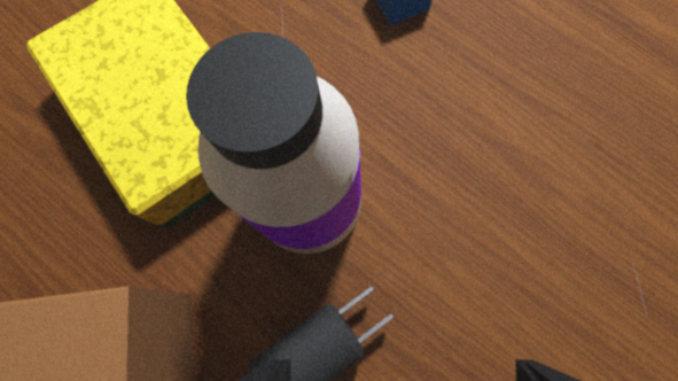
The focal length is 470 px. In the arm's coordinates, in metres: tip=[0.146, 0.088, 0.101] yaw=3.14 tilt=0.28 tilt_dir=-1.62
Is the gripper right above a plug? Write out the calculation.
Plug: at (316, 352)
Going straight down, the gripper lands at: (397, 362)
Gap right in the picture ≈ -0.030 m
Gap up in the picture ≈ 0.006 m
Picture right, in the arm's axes = (cos(yaw), sin(yaw)) = (cos(3.14), sin(3.14)) = (-1.000, 0.002)
Picture up, in the arm's axes = (-sin(yaw), cos(yaw)) = (-0.002, -1.000)
Move = gap right · picture right + gap up · picture up = -0.030 · (-1.000, 0.002) + 0.006 · (-0.002, -1.000) = (0.030, -0.006) m
Target = tip + move = (0.146, 0.088) + (0.030, -0.006) = (0.176, 0.082) m
Distance to move = √(0.030² + (-0.006)²) = 0.031 m
Lined up (within 0.02 m)? 0.031 ≥ 0.02, so no
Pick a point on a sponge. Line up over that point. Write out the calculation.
Sponge: at (132, 95)
Going straight down, the gripper lands at: (397, 362)
Gap right in the picture ≈ -0.107 m
Gap up in the picture ≈ 0.104 m
Picture right, in the arm's axes = (cos(yaw), sin(yaw)) = (cos(3.14), sin(3.14)) = (-1.000, 0.002)
Picture up, in the arm's axes = (-sin(yaw), cos(yaw)) = (-0.002, -1.000)
Move = gap right · picture right + gap up · picture up = -0.107 · (-1.000, 0.002) + 0.104 · (-0.002, -1.000) = (0.107, -0.104) m
Target = tip + move = (0.146, 0.088) + (0.107, -0.104) = (0.253, -0.016) m
Distance to move = √(0.107² + (-0.104)²) = 0.149 m
Lined up before moving (within 0.02 m)? 0.149 ≥ 0.02, so no
